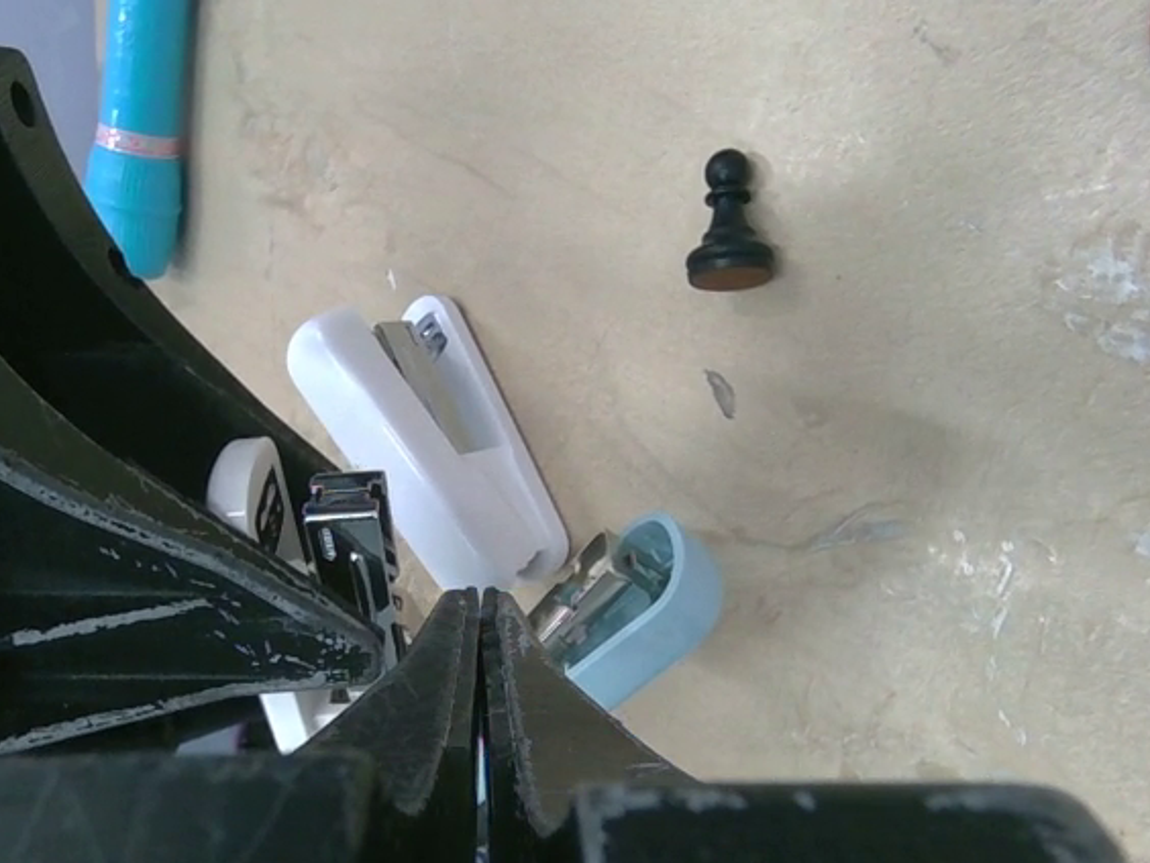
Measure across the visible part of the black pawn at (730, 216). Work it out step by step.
Physical size ≈ 3.4 cm
Opposite edges: (730, 149), (730, 290)
Size in the image = 290 − 149 = 141 px
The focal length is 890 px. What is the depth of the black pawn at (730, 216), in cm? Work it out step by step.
Depth = focal length × physical size ÷ size in the image = 890 × 3.4 ÷ 141 = 21.5 cm
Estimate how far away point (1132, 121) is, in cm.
16.3
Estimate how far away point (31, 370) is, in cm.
17.0
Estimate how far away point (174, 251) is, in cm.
45.9
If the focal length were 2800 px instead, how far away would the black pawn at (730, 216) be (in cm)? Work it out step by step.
Depth = focal length × physical size ÷ size in the image = 2800 × 3.4 ÷ 141 = 67.5 cm
